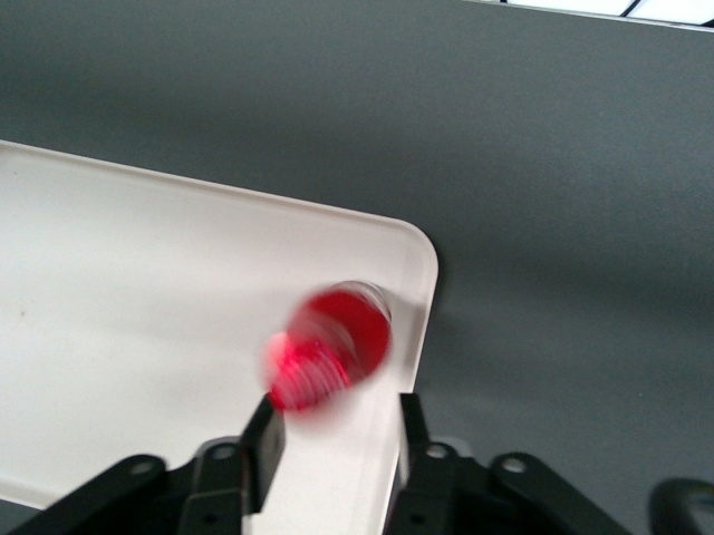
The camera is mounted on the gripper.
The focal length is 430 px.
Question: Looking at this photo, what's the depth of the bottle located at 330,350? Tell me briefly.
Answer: 0.140 meters, roughly.

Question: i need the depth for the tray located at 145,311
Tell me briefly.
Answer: Approximately 0.318 meters.

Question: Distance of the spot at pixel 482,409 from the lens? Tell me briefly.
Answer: The depth is 0.308 meters.

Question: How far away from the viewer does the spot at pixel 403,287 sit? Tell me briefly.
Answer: Depth: 0.309 meters.

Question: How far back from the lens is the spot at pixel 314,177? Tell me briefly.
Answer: It's roughly 0.314 meters from the lens.

